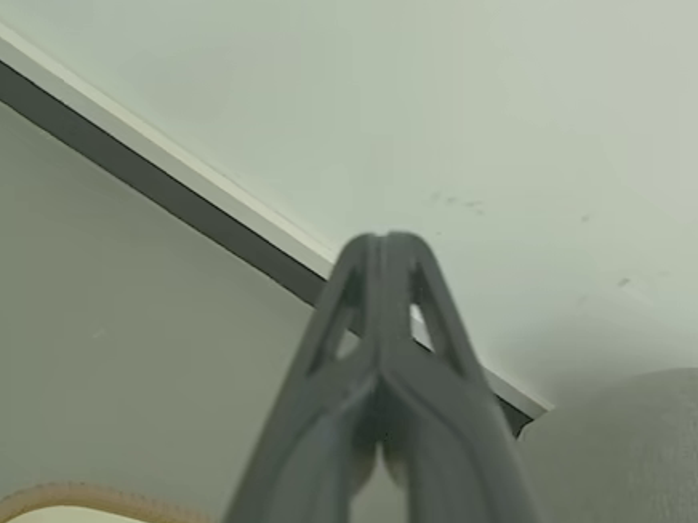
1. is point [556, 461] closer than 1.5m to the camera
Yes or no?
Yes.
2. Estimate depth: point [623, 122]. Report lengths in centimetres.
65.9
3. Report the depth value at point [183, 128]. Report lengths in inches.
28.6
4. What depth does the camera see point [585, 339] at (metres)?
0.830
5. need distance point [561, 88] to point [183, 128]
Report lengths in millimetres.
344
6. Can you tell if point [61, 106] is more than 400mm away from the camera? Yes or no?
Yes.
